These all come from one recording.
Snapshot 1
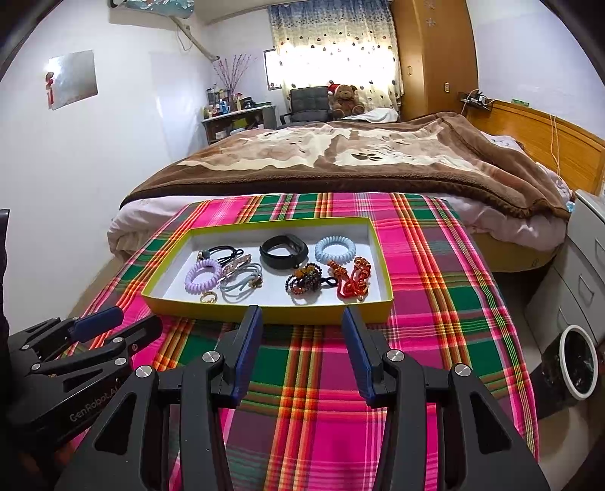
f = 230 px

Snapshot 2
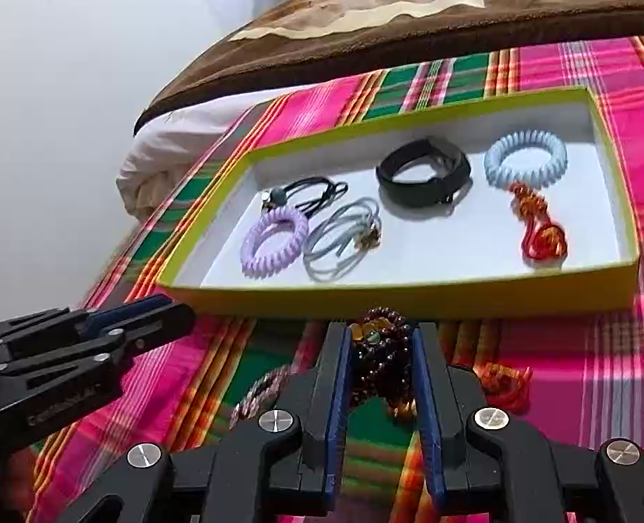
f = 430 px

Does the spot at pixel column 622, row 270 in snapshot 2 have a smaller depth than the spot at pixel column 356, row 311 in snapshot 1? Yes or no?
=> No.
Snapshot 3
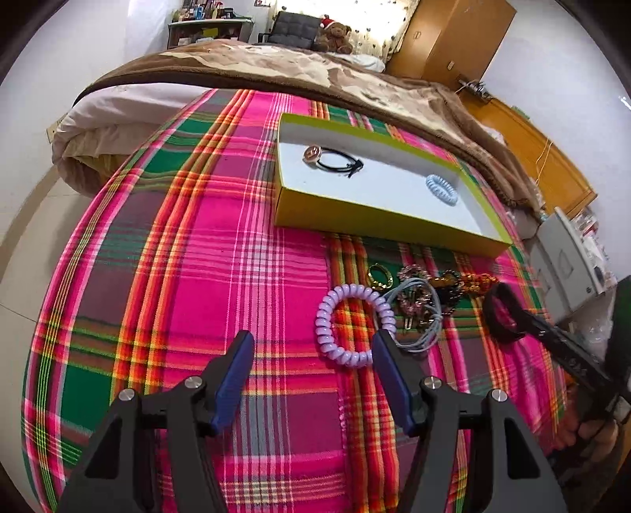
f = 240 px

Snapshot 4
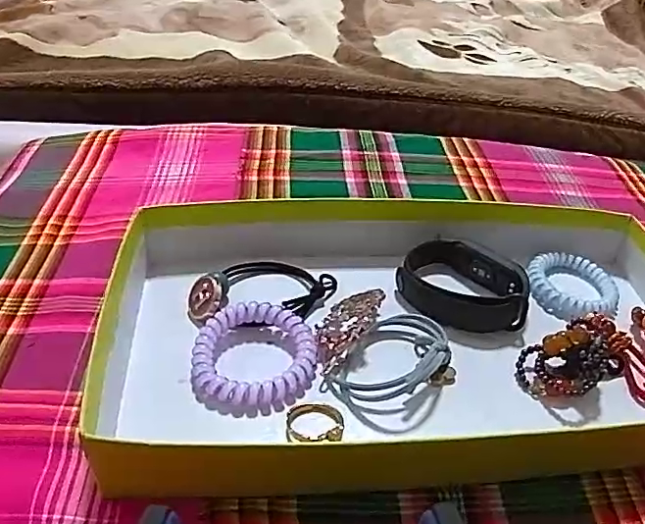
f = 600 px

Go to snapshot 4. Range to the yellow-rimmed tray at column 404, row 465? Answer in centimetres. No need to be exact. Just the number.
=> 19
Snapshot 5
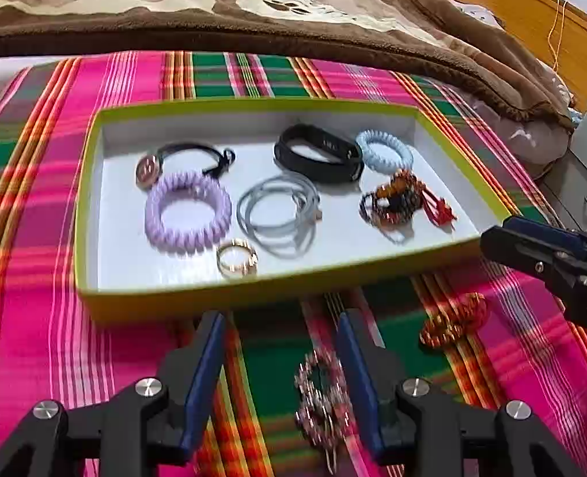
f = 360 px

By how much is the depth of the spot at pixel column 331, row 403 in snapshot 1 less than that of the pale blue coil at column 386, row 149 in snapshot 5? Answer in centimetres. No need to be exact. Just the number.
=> 14
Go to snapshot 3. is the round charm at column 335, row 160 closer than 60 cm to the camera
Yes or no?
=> Yes.
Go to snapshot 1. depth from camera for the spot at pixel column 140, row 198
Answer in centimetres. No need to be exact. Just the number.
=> 68
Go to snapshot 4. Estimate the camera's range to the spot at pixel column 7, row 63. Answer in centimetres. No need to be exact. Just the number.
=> 67
